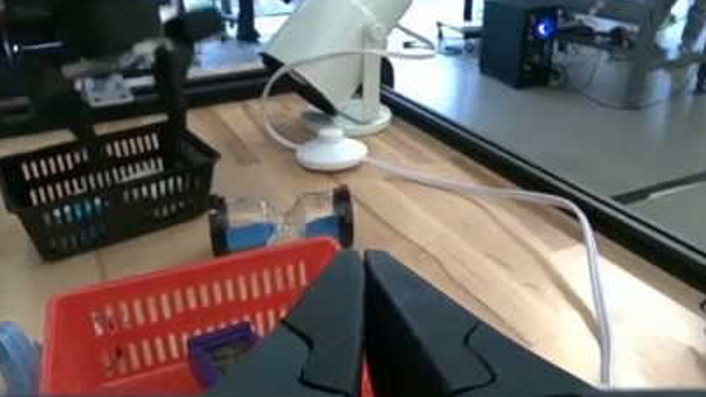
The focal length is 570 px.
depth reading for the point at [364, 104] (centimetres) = 61
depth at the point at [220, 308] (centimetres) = 31
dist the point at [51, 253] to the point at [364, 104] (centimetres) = 34
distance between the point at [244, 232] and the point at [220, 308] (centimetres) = 9
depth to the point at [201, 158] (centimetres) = 46
